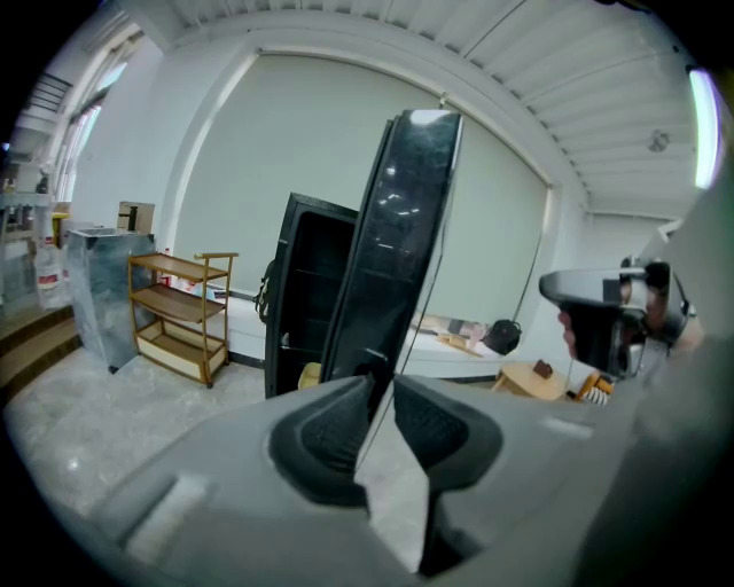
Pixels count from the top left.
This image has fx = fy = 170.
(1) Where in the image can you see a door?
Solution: (401, 242)
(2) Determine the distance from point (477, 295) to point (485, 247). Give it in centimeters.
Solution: I'd say 47.0 cm.
